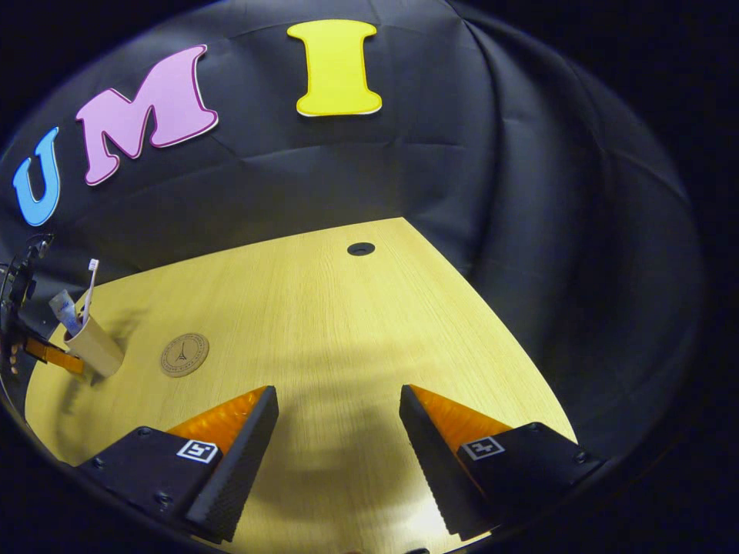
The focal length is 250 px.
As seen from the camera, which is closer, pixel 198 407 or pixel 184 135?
pixel 198 407

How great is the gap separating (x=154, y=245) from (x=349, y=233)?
1.659ft

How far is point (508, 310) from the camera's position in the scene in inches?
20.91

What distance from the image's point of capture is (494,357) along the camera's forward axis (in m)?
0.239

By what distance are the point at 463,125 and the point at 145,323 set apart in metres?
0.798

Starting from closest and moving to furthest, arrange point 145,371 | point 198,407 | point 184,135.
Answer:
1. point 198,407
2. point 145,371
3. point 184,135

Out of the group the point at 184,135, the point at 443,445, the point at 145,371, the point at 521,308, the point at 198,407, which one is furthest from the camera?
the point at 521,308

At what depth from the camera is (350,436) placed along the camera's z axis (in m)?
0.182

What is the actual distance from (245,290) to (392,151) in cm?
42.7

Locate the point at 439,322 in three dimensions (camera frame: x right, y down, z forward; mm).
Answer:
(88, 63, 299)

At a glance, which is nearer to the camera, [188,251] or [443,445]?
[443,445]

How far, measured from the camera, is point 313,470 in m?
0.149

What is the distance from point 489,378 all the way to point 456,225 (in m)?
0.455

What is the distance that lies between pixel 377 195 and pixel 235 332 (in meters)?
0.434

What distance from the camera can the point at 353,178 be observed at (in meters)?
0.495

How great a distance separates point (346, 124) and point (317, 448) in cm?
56.2

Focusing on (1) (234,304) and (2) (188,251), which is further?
(2) (188,251)

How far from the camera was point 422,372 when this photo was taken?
9.39 inches

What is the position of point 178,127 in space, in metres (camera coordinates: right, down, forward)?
(-0.348, -0.340, 0.282)

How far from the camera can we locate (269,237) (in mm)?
555

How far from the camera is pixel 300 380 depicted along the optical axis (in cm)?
24.0

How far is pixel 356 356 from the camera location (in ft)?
0.873

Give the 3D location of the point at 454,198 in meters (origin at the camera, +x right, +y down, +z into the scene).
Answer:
(0.208, -0.212, 0.545)
